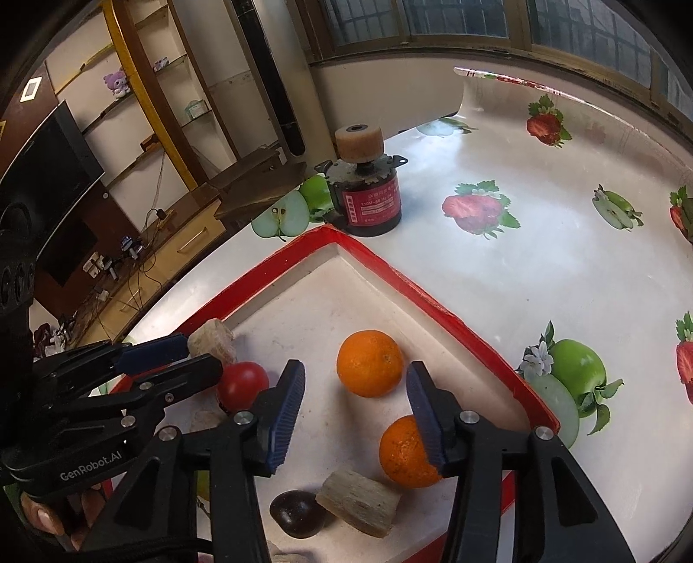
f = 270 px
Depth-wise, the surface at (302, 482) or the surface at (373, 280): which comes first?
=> The surface at (302, 482)
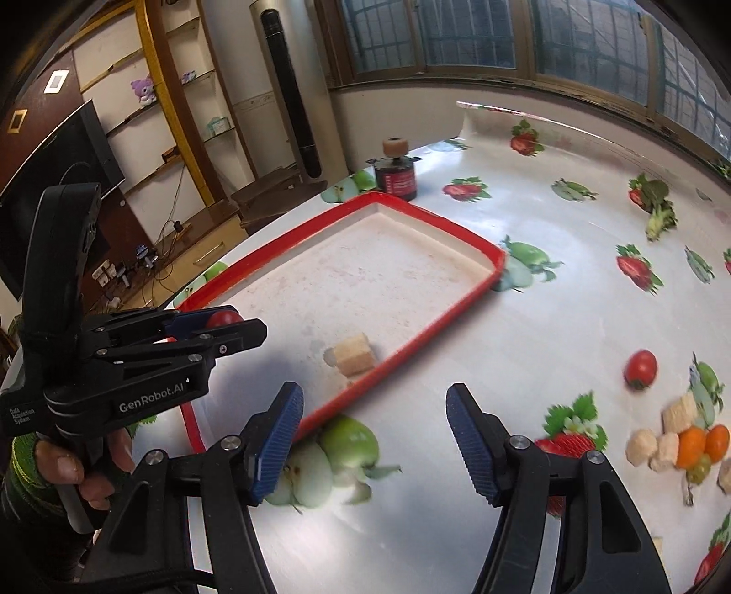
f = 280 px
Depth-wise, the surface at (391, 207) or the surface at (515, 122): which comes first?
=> The surface at (391, 207)
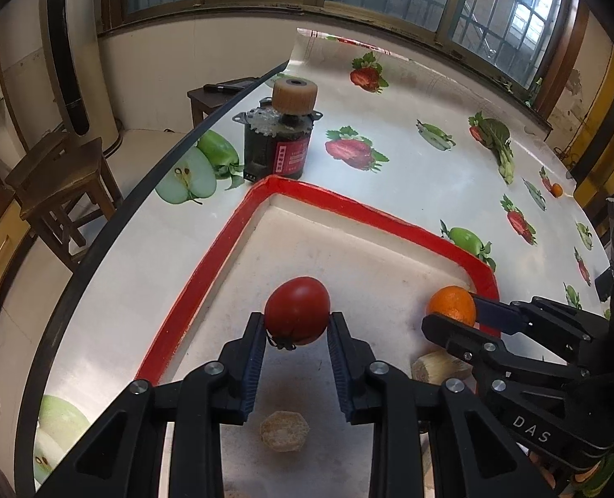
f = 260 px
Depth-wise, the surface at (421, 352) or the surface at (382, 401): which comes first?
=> The surface at (382, 401)
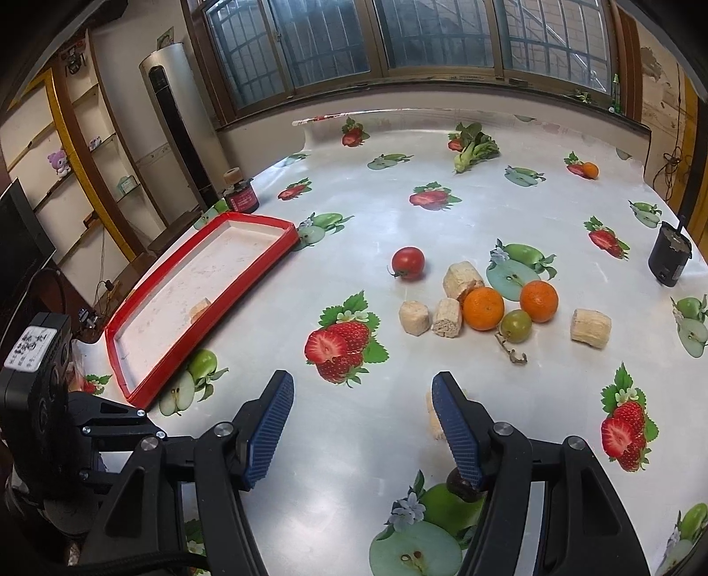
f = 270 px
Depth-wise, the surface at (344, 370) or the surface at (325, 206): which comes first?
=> The surface at (344, 370)
